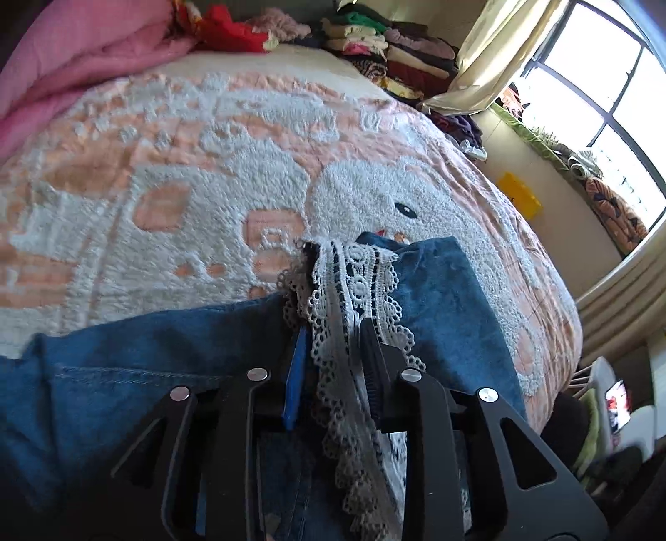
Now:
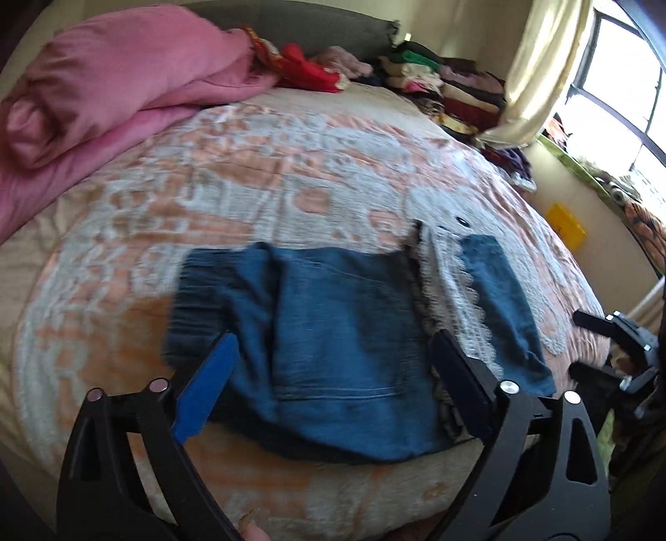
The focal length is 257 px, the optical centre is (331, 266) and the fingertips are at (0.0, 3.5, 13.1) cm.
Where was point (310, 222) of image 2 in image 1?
[149, 250]
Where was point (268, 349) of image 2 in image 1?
out of view
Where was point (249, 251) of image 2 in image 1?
[26, 360]
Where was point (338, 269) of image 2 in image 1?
[153, 370]
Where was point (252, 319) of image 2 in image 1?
out of view
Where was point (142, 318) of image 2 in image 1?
out of view
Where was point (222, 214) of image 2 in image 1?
[48, 251]
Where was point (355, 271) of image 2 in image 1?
[186, 368]
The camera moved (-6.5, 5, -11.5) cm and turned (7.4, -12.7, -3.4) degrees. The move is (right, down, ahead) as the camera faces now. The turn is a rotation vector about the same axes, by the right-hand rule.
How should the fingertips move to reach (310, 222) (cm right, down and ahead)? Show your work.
Match in image 1: (149, 250)
Lens distortion: too large to triangulate
Depth: about 27.9 cm
Right of the camera = (x - centre x) * depth / focal length = (310 - 331) * 27.9 / 257 = -2.3 cm
Down from the camera = (y - centre y) * depth / focal length = (222 - 266) * 27.9 / 257 = -4.8 cm
From the fingertips = (right, down, depth) - fingertips = (-2.3, -4.8, 27.9) - (0.0, 3.5, 13.1) = (-2.3, -8.3, 14.8) cm
Between the fingers? no
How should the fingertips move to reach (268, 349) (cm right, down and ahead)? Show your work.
Match in image 1: out of view, so can't triangulate
Depth: about 13.9 cm
Right of the camera: about -3.6 cm
Down from the camera: about 4.8 cm
From the fingertips = (right, down, depth) - fingertips = (-3.6, 4.8, 13.9) - (0.0, 3.5, 13.1) = (-3.6, 1.3, 0.8) cm
Between the fingers? maybe
